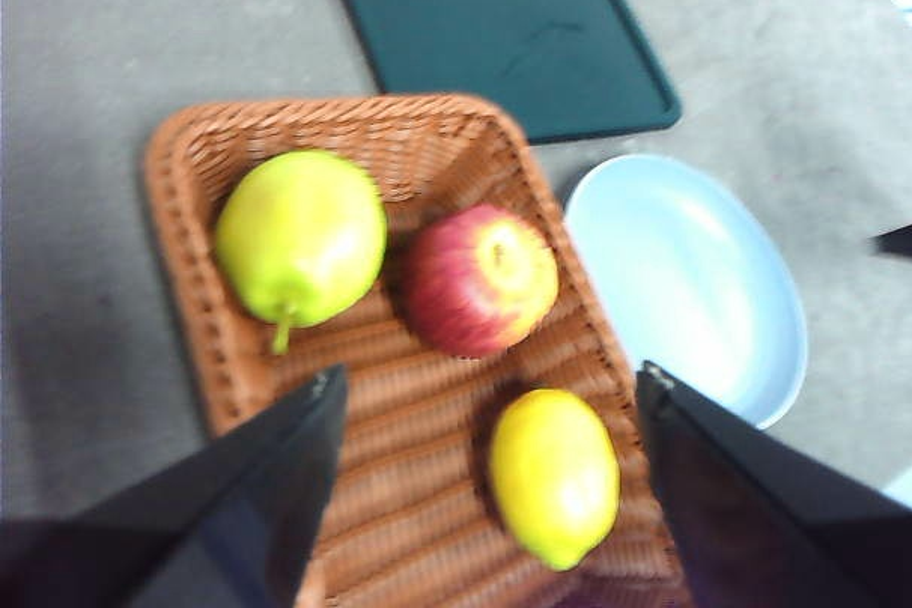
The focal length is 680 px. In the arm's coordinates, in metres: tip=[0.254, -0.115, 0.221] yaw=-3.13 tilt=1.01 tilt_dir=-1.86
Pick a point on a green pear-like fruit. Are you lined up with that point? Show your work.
Green pear-like fruit: at (298, 237)
Spot straight below the gripper: (281, 560)
Gap right in the picture ≈ -0.028 m, ignoring height (the point only appears right of the landing spot because of the viewpoint)
Gap up in the picture ≈ 0.105 m
Picture right, in the arm's axes = (cos(yaw), sin(yaw)) = (cos(-3.13), sin(-3.13)) = (-1.000, -0.012)
Picture up, in the arm's axes = (-sin(yaw), cos(yaw)) = (0.012, -1.000)
Move = gap right × picture right + gap up × picture up = -0.028 × (-1.000, -0.012) + 0.105 × (0.012, -1.000) = (0.029, -0.105) m
New position = tip + move = (0.254, -0.115) + (0.029, -0.105) = (0.283, -0.220) m
Length of the move = √(0.029² + (-0.105)²) = 0.109 m
Lined up (within 0.02 m)? 0.109 ≥ 0.02, so no
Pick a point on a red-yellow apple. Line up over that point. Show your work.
Red-yellow apple: at (479, 280)
Spot straight below the gripper: (281, 560)
Gap right in the picture ≈ 0.055 m
Gap up in the picture ≈ 0.108 m
Picture right, in the arm's axes = (cos(yaw), sin(yaw)) = (cos(-3.13), sin(-3.13)) = (-1.000, -0.012)
Picture up, in the arm's axes = (-sin(yaw), cos(yaw)) = (0.012, -1.000)
Move = gap right × picture right + gap up × picture up = 0.055 × (-1.000, -0.012) + 0.108 × (0.012, -1.000) = (-0.054, -0.109) m
New position = tip + move = (0.254, -0.115) + (-0.054, -0.109) = (0.200, -0.224) m
Length of the move = √((-0.054)² + (-0.109)²) = 0.122 m
Lined up already (within 0.02 m)? 0.122 ≥ 0.02, so no
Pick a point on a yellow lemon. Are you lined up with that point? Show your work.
Yellow lemon: at (556, 477)
Spot straight below the gripper: (281, 560)
Gap right in the picture ≈ 0.100 m
Gap up in the picture ≈ 0.030 m
Picture right, in the arm's axes = (cos(yaw), sin(yaw)) = (cos(-3.13), sin(-3.13)) = (-1.000, -0.012)
Picture up, in the arm's axes = (-sin(yaw), cos(yaw)) = (0.012, -1.000)
Move = gap right × picture right + gap up × picture up = 0.100 × (-1.000, -0.012) + 0.030 × (0.012, -1.000) = (-0.100, -0.031) m
New position = tip + move = (0.254, -0.115) + (-0.100, -0.031) = (0.154, -0.146) m
Length of the move = √((-0.100)² + (-0.031)²) = 0.105 m
Lined up (within 0.02 m)? 0.105 ≥ 0.02, so no
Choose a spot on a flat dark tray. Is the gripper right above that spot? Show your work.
Flat dark tray: at (504, 36)
Spot straight below the gripper: (281, 560)
Gap right in the picture ≈ 0.100 m
Gap up in the picture ≈ 0.367 m
Picture right, in the arm's axes = (cos(yaw), sin(yaw)) = (cos(-3.13), sin(-3.13)) = (-1.000, -0.012)
Picture up, in the arm's axes = (-sin(yaw), cos(yaw)) = (0.012, -1.000)
Move = gap right × picture right + gap up × picture up = 0.100 × (-1.000, -0.012) + 0.367 × (0.012, -1.000) = (-0.096, -0.368) m
New position = tip + move = (0.254, -0.115) + (-0.096, -0.368) = (0.158, -0.483) m
Length of the move = √((-0.096)² + (-0.368)²) = 0.380 m
Lined up (within 0.02 m)? 0.380 ≥ 0.02, so no
